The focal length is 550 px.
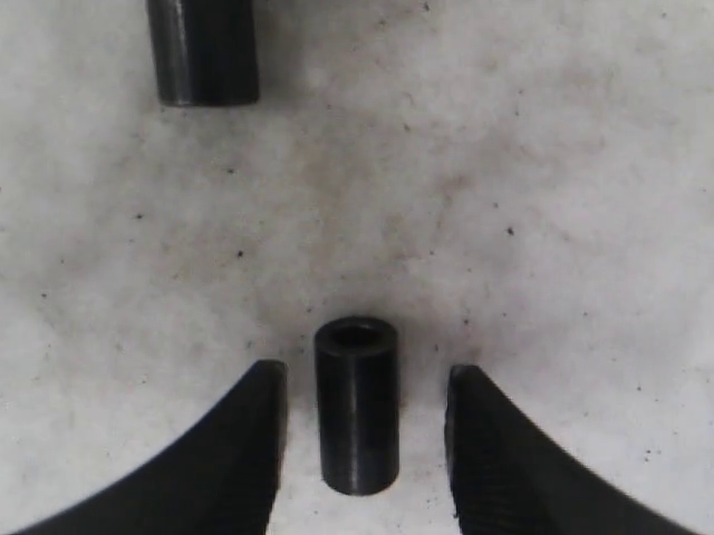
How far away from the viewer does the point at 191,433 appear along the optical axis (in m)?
0.085

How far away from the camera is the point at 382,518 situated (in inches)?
5.53

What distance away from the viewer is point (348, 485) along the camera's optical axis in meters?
0.117

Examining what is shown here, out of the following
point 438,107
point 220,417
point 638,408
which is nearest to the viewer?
point 220,417

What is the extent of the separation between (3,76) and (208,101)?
1.76 inches

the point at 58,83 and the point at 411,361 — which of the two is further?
the point at 411,361

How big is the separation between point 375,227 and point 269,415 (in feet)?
0.144

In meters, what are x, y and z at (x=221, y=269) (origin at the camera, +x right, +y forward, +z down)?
(-0.029, 0.119, 0.005)

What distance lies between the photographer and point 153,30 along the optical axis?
0.093 meters

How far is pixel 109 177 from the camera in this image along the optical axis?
0.112 m

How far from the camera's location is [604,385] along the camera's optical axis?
0.432 ft

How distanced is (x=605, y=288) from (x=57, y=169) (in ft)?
0.390

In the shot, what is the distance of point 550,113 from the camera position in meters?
0.112

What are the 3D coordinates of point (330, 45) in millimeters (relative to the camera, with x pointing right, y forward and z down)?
(-5, 107, -38)

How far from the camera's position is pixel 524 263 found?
12.2 centimetres

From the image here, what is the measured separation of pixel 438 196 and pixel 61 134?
0.077 meters

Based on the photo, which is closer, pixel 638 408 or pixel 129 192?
pixel 129 192

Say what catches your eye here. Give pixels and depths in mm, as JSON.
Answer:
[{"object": "short dark sleeve", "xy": [358, 407], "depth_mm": 112}]
